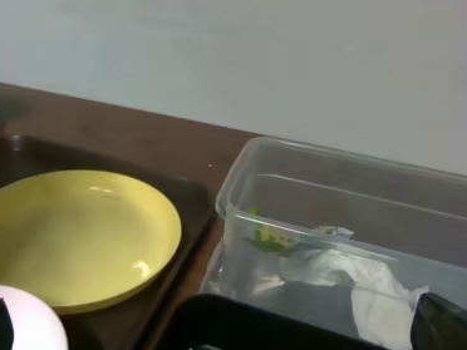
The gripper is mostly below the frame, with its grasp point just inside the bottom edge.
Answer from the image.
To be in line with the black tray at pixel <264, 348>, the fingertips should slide 4.0 centimetres right.
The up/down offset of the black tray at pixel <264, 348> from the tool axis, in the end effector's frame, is 14.1 centimetres down.
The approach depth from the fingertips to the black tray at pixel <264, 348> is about 13.0 centimetres.
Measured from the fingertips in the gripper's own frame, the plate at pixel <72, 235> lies 12.0 centimetres left, 12.3 centimetres down and 24.2 centimetres forward.
